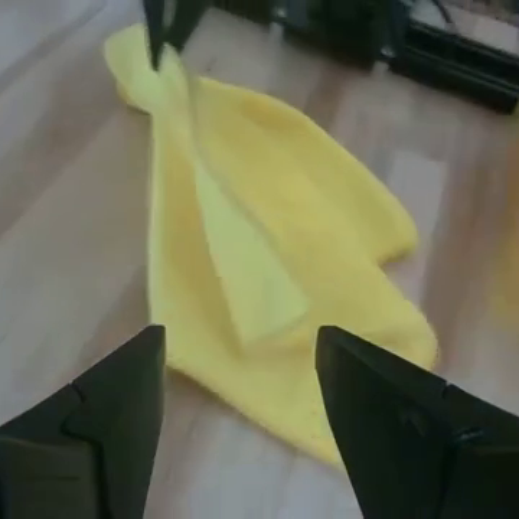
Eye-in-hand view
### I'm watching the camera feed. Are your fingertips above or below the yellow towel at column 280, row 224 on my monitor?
The fingertips appear below the yellow towel at column 280, row 224 in the image.

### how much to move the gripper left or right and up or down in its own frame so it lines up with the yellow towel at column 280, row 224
The gripper should go 4.4cm right and 3.0cm down.

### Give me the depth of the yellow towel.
Estimated at 31.3cm.

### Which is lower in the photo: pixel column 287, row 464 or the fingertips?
In the photo, pixel column 287, row 464 appears lower than the fingertips.

